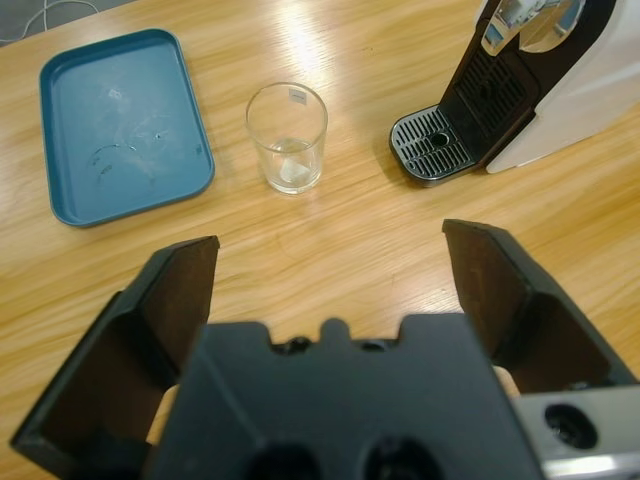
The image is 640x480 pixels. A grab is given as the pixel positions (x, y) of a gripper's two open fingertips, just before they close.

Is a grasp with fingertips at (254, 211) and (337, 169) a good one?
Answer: No

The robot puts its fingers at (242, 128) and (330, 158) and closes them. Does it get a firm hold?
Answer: Yes

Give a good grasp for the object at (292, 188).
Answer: [[241, 141], [335, 134]]

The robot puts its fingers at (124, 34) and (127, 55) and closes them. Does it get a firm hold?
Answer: Yes

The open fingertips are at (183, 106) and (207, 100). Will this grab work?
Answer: Yes

